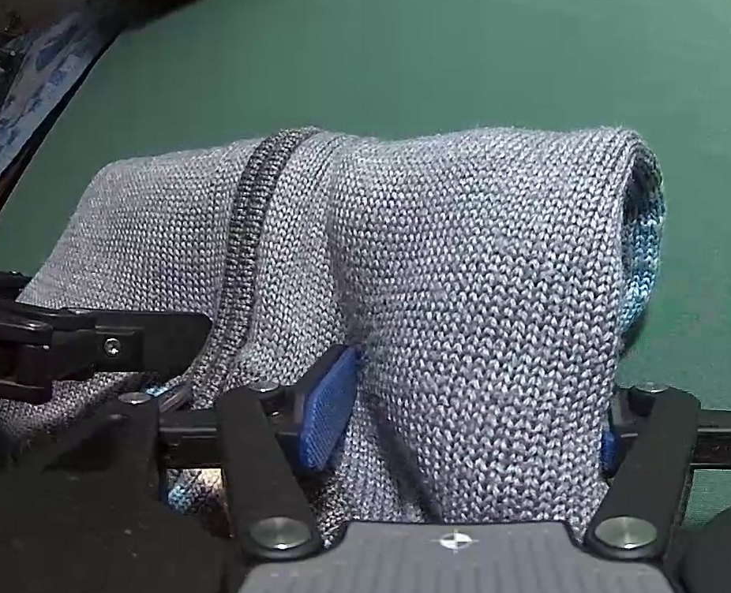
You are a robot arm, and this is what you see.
### Checking: how far is point x=124, y=156 from my camera right now? Use a full sentence.
The distance between the lens and point x=124, y=156 is 368 mm.

### Tell me how far into the scene point x=197, y=305 sits, measured from the camera. Use a full sentence.
Point x=197, y=305 appears at a camera distance of 179 mm.

### distance camera point x=572, y=421
Use a full sentence.
Seen from the camera, point x=572, y=421 lies at a depth of 95 mm.

### I want to know how far point x=655, y=331 is from the camera. Use a full sentence.
Seen from the camera, point x=655, y=331 lies at a depth of 161 mm.

### How far off is point x=616, y=112 from whoever took this picture? Use a full sentence.
Along the camera's viewing axis, point x=616, y=112 is 204 mm out.

### Camera distance of point x=21, y=73? Use a full sentence.
The camera depth at point x=21, y=73 is 679 mm.

### the depth at point x=252, y=0? Use a full sentence.
Measured from the camera, point x=252, y=0 is 402 mm away.

### Can you estimate how far point x=655, y=331 is from point x=252, y=0? Use a full sentence.
The actual distance between point x=252, y=0 and point x=655, y=331 is close to 379 mm.

